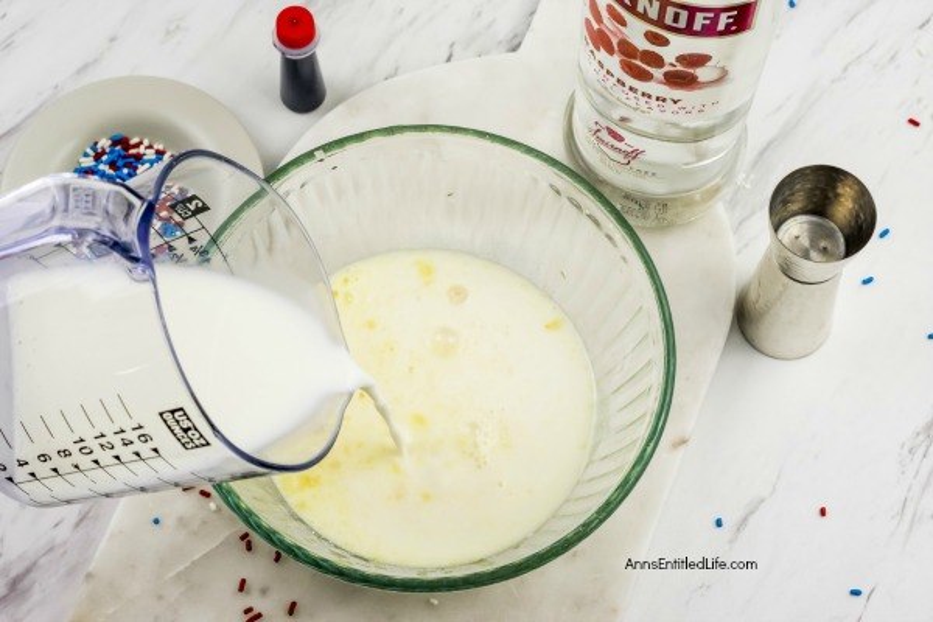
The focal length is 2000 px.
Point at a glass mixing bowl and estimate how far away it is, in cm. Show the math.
Position in the image: (523, 241)
Edges: (445, 126), (551, 559)
Size in pixels = √((551 − 445)² + (559 − 126)²) = 446 px
Real size ≈ 21.5 cm
Depth = focal length × real size ÷ size in pixels = 2000 × 21.5 ÷ 446 = 96.4 cm
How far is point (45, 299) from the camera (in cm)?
78.4
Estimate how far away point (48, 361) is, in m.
0.784
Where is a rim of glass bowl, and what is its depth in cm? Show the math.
Position in the image: (597, 512)
Edges: (429, 591), (551, 157)
Size in pixels = √((551 − 429)² + (591 − 157)²) = 451 px
Real size ≈ 19.7 cm
Depth = focal length × real size ÷ size in pixels = 2000 × 19.7 ÷ 451 = 87.4 cm
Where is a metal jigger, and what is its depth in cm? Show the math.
Position in the image: (804, 260)
Edges: (768, 355), (840, 168)
Size in pixels = √((840 − 768)² + (355 − 168)²) = 200 px
Real size ≈ 9.5 cm
Depth = focal length × real size ÷ size in pixels = 2000 × 9.5 ÷ 200 = 95.0 cm
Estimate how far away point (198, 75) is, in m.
1.067
